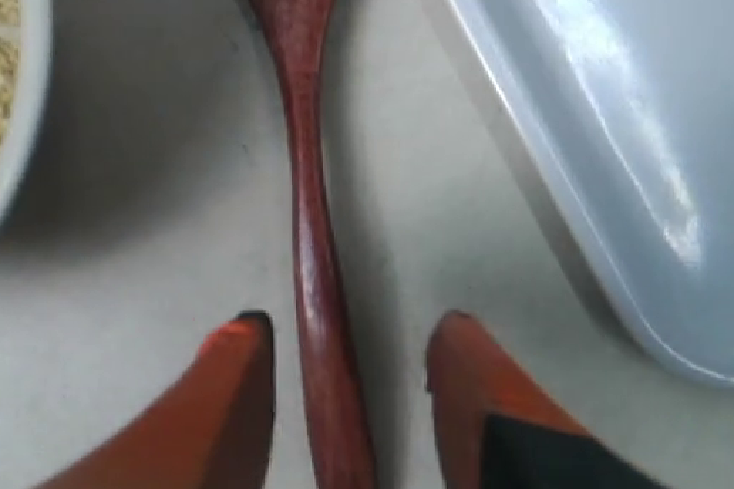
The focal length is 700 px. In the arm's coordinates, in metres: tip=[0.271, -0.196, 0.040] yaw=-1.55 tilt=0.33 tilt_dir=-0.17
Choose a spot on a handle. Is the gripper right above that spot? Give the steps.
Handle: at (333, 398)
Where the gripper would land: (349, 314)
Offset right in the image ~ -0.003 m
Offset up in the image ~ -0.018 m
Image right, in the arm's axes = (cos(yaw), sin(yaw)) = (cos(-1.55), sin(-1.55)) = (0.021, -1.000)
Image up, in the arm's axes = (-sin(yaw), cos(yaw)) = (1.000, 0.021)
Move = offset right * image right + offset up * image up = -0.003 * (0.021, -1.000) + (-0.018) * (1.000, 0.021) = (-0.018, 0.003) m
Target = tip + move = (0.271, -0.196) + (-0.018, 0.003) = (0.253, -0.193) m
Length of the move = sqrt((-0.018)**2 + 0.003**2) = 0.018 m
Lined up (within 0.02 m)? 0.018 < 0.02, so yes
